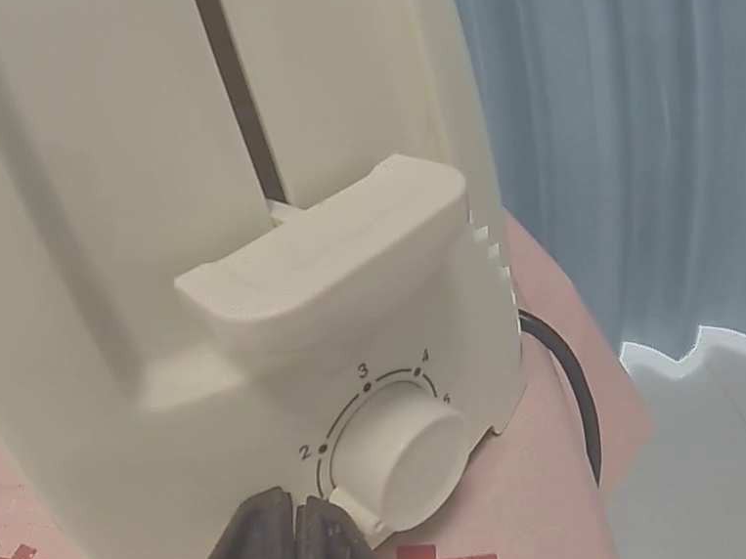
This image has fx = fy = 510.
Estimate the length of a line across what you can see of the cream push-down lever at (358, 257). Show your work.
Actual size ≈ 4.6 cm
Edges: (213, 340), (466, 197)
Size in pixels = sqrt((466 - 213)^2 + (340 - 197)^2) = 291 px
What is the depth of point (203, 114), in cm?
7.1
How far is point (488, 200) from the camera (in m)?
0.116
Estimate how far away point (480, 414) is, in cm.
12.7
